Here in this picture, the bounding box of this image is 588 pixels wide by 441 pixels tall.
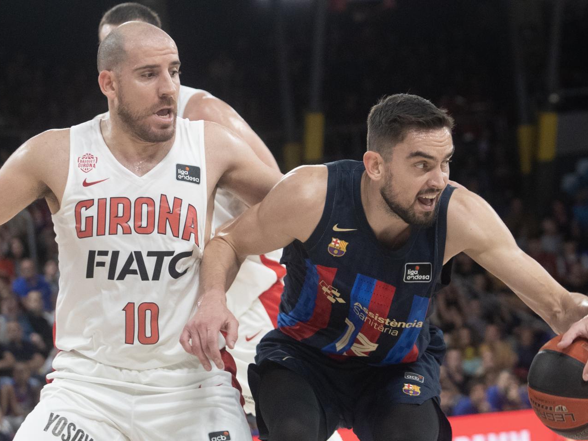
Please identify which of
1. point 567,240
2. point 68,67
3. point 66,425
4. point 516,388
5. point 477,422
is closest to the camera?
point 66,425

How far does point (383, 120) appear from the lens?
332 centimetres

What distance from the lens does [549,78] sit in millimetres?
15408

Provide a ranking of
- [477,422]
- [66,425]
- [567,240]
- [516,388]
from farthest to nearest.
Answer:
[567,240]
[516,388]
[477,422]
[66,425]

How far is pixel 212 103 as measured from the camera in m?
4.38

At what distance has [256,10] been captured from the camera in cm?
1960

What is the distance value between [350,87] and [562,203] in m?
5.48

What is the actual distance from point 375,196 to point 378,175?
0.32 feet

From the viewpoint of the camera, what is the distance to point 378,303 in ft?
11.0

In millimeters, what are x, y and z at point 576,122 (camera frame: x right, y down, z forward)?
(5401, -1870, 15723)

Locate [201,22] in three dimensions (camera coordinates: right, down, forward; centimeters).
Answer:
(-220, -469, 1911)

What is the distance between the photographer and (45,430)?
3.03 metres

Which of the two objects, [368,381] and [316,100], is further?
[316,100]

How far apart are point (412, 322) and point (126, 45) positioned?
1680 millimetres

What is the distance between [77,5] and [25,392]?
12215 mm

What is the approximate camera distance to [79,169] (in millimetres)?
3366

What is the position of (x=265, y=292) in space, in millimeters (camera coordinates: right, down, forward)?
(-161, 402, 4517)

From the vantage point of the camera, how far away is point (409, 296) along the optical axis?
3.33 metres

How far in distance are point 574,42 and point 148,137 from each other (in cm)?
1635

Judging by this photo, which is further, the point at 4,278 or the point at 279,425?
the point at 4,278

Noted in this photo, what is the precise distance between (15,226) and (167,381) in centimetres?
781

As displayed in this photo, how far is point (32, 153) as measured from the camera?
336cm

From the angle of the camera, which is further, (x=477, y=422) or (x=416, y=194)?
(x=477, y=422)
